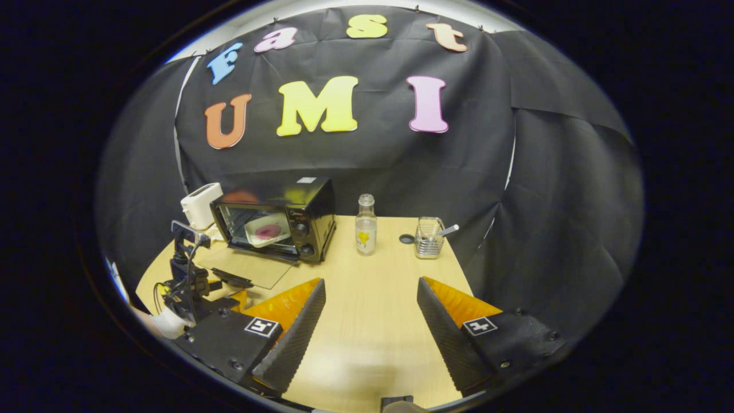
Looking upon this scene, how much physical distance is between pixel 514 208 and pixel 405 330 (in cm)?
77.1

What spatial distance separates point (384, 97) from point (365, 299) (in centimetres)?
78.5

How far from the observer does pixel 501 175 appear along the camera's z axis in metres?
0.710

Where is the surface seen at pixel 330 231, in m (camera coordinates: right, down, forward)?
(-0.119, 0.071, 0.564)

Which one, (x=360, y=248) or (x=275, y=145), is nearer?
(x=360, y=248)

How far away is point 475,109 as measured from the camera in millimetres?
587

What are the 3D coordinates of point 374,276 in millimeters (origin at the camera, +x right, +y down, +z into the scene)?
(17, 185, 436)

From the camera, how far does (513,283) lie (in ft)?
1.907

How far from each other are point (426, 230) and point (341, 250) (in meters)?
0.258

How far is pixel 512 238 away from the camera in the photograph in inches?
25.90

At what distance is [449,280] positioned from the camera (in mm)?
406

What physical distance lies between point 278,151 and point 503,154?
41.10 inches

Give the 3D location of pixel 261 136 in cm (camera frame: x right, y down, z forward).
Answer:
(-48.5, -38.6, 66.0)

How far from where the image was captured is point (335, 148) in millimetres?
710

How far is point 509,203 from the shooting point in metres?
0.696

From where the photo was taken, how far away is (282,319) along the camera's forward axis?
80 mm

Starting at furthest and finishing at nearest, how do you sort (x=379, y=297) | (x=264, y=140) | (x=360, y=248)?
(x=264, y=140)
(x=360, y=248)
(x=379, y=297)

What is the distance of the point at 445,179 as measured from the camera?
0.750m

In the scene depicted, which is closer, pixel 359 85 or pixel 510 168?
pixel 359 85

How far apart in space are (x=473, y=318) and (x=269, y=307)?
0.125 m

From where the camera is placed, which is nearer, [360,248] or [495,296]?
[360,248]

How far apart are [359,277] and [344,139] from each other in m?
0.584

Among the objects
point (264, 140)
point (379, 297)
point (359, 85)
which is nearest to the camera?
point (379, 297)
